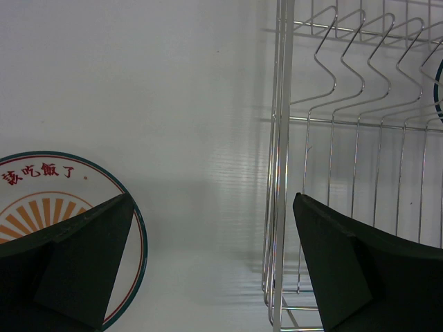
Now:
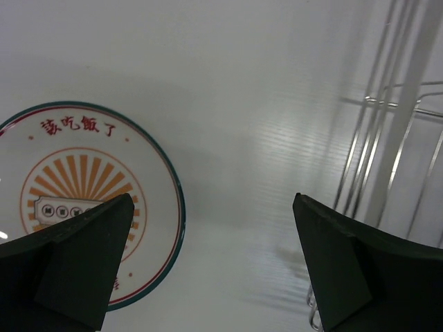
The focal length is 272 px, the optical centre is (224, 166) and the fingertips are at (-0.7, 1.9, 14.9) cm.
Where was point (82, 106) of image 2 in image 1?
[40, 155]
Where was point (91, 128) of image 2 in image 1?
[51, 173]
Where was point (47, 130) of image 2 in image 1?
[8, 181]
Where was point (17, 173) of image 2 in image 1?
out of view
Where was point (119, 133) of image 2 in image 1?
[78, 173]
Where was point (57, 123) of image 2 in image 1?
[17, 173]
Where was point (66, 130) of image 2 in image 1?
[27, 178]
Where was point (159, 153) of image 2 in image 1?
[117, 185]
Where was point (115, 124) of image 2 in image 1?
[74, 166]
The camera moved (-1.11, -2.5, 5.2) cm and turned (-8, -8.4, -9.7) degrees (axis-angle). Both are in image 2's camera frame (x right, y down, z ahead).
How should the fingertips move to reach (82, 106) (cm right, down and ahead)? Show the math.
Same point in image 1: (40, 155)
Lens distortion: small
Corrected for the turn = (40, 155) rotated by (8, 8.4, 9.7) degrees = (97, 93)
Shift in x = 97 − 82 = 15 px
Pixels from centre = 97 − 224 = -127 px
Depth = (focal length × move right − pixels from centre × move ahead) ÷ shift = (272 × (-1.11) − (-127) × 5.2) ÷ 15 = (-301.92 − (-660.4)) ÷ 15 = 358.48 ÷ 15 = 23.9 cm
Right of the camera = (x − centre x) × depth ÷ focal length = (82 − 224) × 23.9 ÷ 272 = -12.5 cm
Down from the camera = (y − centre y) × depth ÷ focal length = (106 − 166) × 23.9 ÷ 272 = -5.3 cm
From the fingertips = (right, down, depth) − fingertips = (-12.5, -5.3, 23.9) − (-0.7, 1.9, 14.9) = (-11.8, -7.2, 9.0) cm
Between the fingers? no
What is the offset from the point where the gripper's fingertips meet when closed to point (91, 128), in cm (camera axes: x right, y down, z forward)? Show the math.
Same point in image 1: (51, 173)
Lens distortion: small
Corrected for the turn = (51, 173) rotated by (8, 8.4, 9.7) degrees = (105, 112)
Shift in y = 112 − 128 = -16 px
Pixels from centre = 112 − 166 = -54 px
Depth = (focal length × move down − pixels from centre × move ahead) ÷ shift = (272 × (-2.5) − (-54) × 5.2) ÷ (-16) = (-680 − (-280.8)) ÷ (-16) = -399.2 ÷ (-16) = 24.9 cm
Right of the camera = (x − centre x) × depth ÷ focal length = (91 − 224) × 24.9 ÷ 272 = -12.2 cm
Down from the camera = (y − centre y) × depth ÷ focal length = (128 − 166) × 24.9 ÷ 272 = -3.5 cm
From the fingertips = (right, down, depth) − fingertips = (-12.2, -3.5, 24.9) − (-0.7, 1.9, 14.9) = (-11.5, -5.4, 10.0) cm
Between the fingers? no
